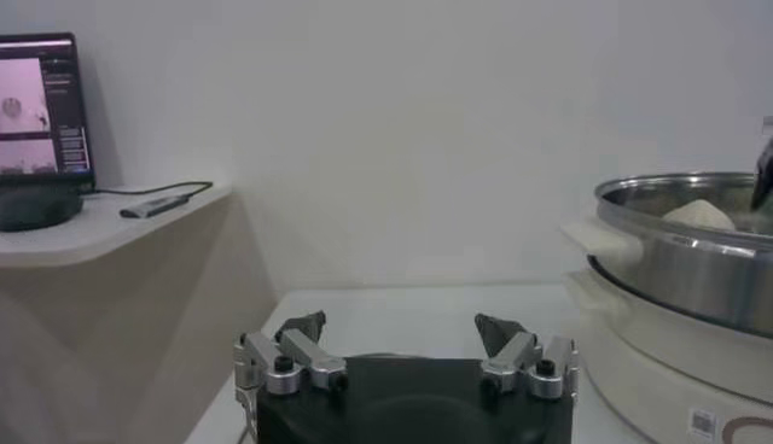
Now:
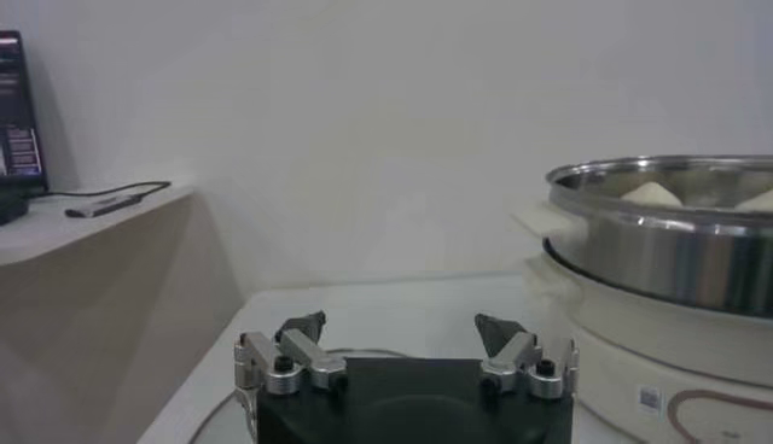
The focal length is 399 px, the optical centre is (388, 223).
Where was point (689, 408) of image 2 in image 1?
[743, 434]
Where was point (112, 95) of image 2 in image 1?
[158, 96]
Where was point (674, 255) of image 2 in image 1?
[730, 279]
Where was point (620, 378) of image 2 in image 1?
[668, 398]
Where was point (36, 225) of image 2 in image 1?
[93, 223]
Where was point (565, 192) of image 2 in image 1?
[613, 208]
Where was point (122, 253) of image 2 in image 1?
[161, 249]
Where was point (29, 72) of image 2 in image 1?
[81, 72]
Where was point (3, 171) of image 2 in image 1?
[54, 168]
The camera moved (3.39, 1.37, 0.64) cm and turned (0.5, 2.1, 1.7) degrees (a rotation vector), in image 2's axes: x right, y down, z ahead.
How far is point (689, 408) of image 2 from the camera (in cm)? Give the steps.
Same point in image 1: (743, 434)
Lens distortion: small
With the camera's turn undone = (743, 434) rotated by (-0.5, -2.1, -1.7) degrees = (725, 422)
Parallax in x = 725 - 689 = 36 px
Pixels from centre = 725 - 388 = 337 px
Depth = (focal length * move right - pixels from centre * move ahead) / parallax = (399 * 3.39 - 337 * 0.64) / 36 = (1352.61 - 215.68) / 36 = 1136.93 / 36 = 31.6 cm
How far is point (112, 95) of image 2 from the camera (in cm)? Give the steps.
Same point in image 1: (158, 96)
Lens distortion: small
With the camera's turn undone = (158, 96) rotated by (-0.5, -2.1, -1.7) degrees = (135, 104)
Parallax in x = 135 - 112 = 23 px
Pixels from centre = 135 - 388 = -253 px
Depth = (focal length * move right - pixels from centre * move ahead) / parallax = (399 * 3.39 - (-253) * 0.64) / 23 = (1352.61 - (-161.92)) / 23 = 1514.53 / 23 = 65.8 cm
